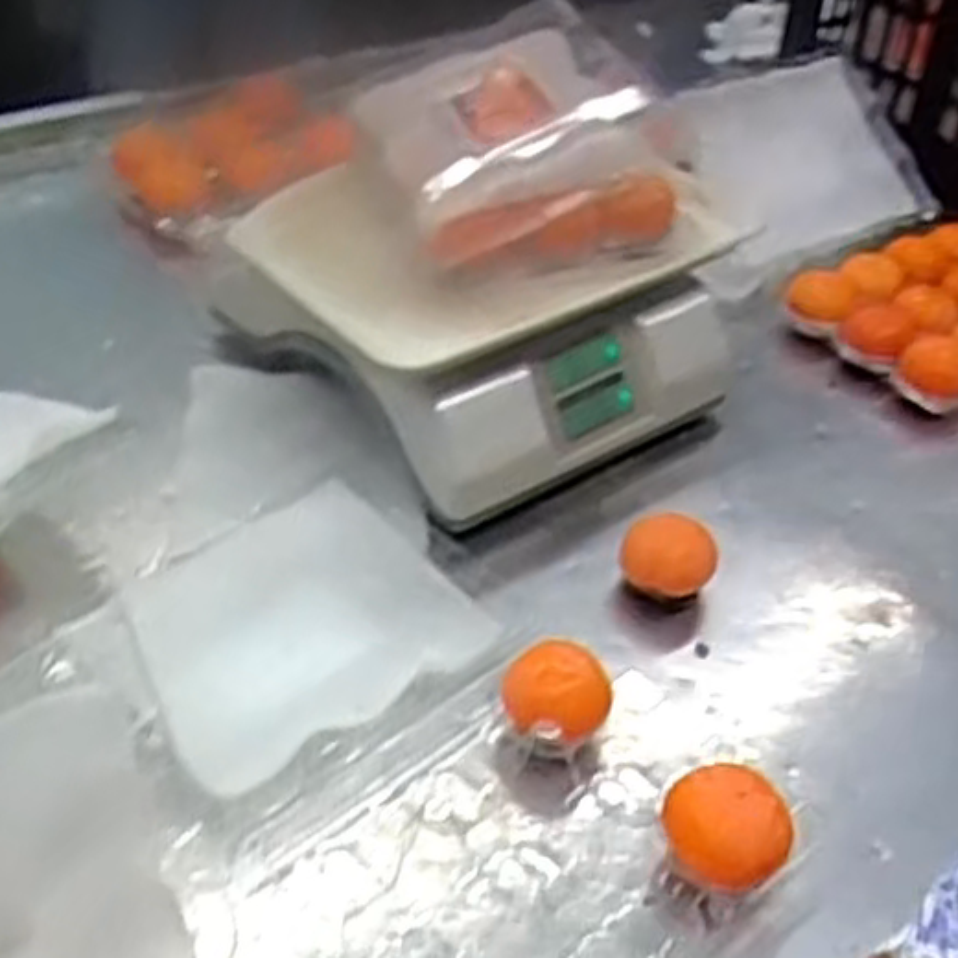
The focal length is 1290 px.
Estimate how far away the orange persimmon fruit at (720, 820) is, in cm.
59.0
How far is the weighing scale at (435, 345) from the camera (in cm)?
85.8
